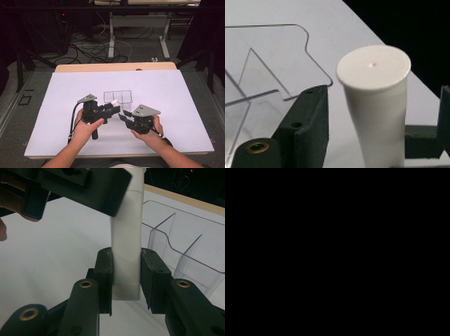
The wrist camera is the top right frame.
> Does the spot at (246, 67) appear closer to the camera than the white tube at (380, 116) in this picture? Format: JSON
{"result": false}
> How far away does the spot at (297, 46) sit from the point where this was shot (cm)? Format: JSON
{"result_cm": 23.2}
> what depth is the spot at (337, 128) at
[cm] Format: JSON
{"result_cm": 30.8}
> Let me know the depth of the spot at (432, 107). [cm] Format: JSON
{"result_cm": 45.8}
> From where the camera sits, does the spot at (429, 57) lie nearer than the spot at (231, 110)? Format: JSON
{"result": false}
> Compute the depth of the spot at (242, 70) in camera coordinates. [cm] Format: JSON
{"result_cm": 21.7}
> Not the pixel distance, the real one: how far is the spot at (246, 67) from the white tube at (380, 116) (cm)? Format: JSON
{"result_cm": 14.8}
